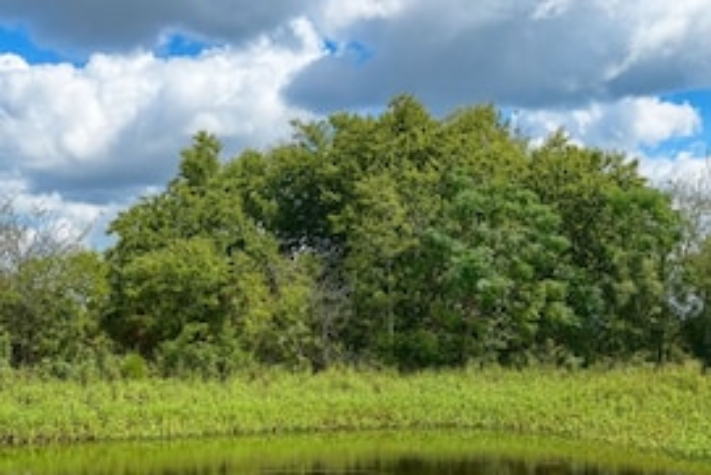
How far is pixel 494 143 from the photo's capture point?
135ft

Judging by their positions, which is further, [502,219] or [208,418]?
[502,219]

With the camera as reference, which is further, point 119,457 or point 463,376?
point 463,376

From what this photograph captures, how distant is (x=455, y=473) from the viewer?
1762 cm

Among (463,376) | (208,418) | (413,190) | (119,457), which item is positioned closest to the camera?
(119,457)

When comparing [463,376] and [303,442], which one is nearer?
[303,442]

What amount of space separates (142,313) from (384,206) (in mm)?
9569

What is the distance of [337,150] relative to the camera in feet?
131

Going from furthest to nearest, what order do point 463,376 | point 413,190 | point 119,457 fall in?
point 413,190 > point 463,376 > point 119,457

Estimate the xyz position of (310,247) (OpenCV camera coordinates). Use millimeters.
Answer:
(-1860, 496, 39693)

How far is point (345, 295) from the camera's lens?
116 ft

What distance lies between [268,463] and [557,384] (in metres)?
12.0

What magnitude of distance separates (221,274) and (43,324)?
5839mm

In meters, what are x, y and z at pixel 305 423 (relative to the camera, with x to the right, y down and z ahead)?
(-1.31, 4.88, 24.51)

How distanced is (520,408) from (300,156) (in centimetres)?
1885

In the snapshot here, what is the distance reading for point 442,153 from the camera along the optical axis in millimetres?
39285

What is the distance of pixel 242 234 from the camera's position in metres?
35.2

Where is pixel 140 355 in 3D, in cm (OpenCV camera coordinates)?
(-719, 396, 3147)

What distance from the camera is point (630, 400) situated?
951 inches

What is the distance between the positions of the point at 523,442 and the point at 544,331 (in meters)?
12.9

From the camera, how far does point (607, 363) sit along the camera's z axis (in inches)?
1310

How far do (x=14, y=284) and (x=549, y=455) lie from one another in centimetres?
1796

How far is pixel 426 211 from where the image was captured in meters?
35.6
